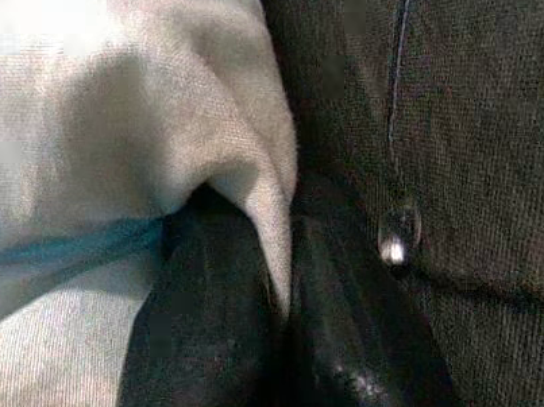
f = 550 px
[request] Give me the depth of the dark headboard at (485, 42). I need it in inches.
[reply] 3.4
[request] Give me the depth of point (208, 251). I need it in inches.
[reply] 2.8
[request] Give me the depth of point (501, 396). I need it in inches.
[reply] 3.2
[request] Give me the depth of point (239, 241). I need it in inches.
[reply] 2.9
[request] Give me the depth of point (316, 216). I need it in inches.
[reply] 3.0
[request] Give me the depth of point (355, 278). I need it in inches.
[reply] 2.7
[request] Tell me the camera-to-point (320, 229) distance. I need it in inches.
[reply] 2.9
